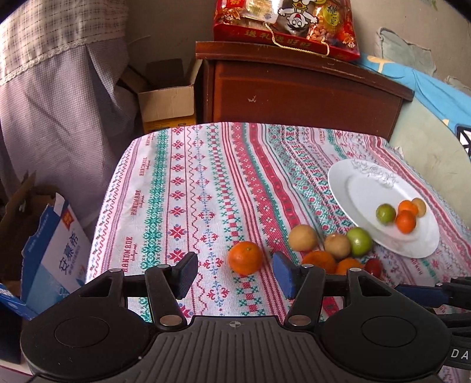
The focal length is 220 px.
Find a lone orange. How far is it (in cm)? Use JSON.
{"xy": [245, 258], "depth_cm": 17.8}
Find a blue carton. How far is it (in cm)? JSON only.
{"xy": [53, 253], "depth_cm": 28.9}
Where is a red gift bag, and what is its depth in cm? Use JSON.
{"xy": [285, 23], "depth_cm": 39.4}
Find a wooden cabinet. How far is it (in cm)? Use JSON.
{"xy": [294, 88], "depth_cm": 33.8}
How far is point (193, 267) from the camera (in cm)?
12.9
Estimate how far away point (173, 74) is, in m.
0.626
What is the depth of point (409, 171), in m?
0.363
